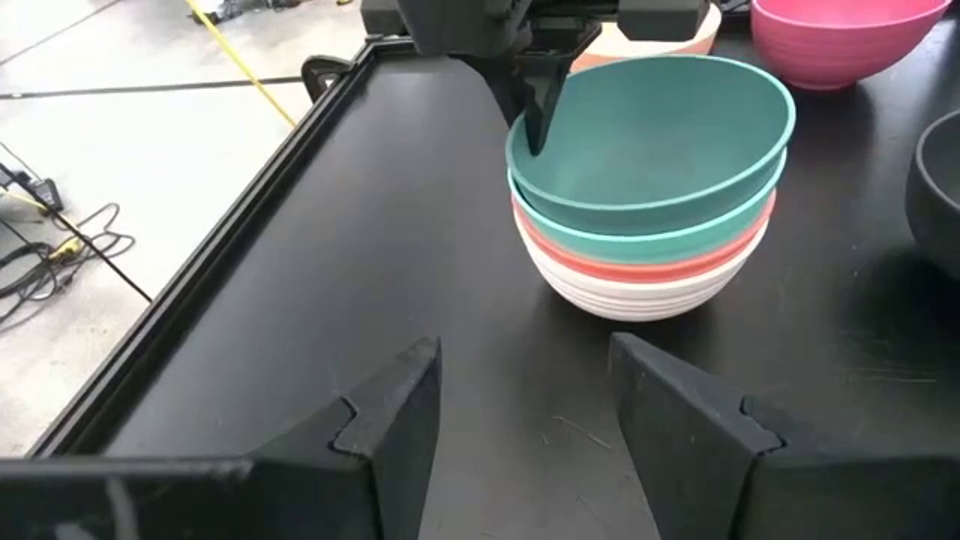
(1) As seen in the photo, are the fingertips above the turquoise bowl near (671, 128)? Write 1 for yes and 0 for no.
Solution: 0
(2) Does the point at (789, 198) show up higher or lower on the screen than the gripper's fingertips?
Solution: higher
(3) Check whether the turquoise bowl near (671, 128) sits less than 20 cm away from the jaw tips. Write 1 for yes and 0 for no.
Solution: 0
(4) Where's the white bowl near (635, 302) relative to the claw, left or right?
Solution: right
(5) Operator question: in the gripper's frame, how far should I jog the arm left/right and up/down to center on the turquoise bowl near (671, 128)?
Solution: right 11.4 cm; up 3.7 cm
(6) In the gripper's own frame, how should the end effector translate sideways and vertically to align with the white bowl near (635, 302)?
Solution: right 7.1 cm; down 4.9 cm
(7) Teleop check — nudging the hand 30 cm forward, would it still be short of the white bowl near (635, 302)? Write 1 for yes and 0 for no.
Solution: 0
